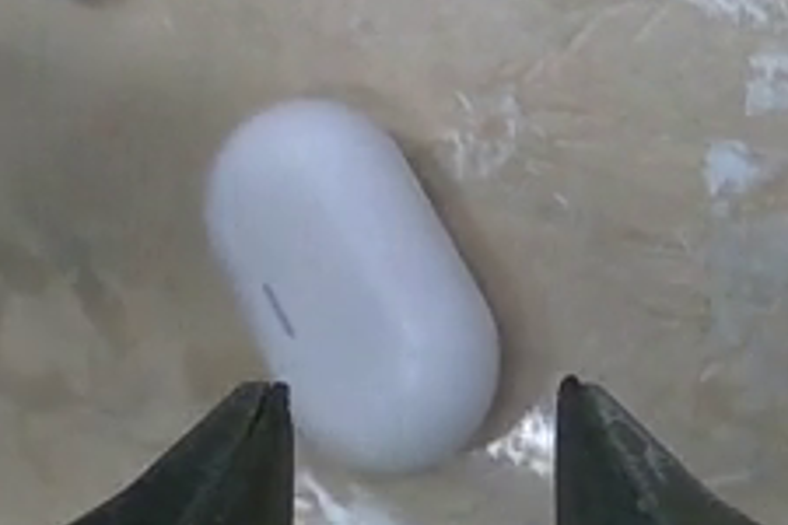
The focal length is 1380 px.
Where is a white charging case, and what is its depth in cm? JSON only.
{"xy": [337, 253], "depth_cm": 22.6}
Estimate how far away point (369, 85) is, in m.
0.251
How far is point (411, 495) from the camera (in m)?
0.247
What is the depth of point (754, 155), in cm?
22.2
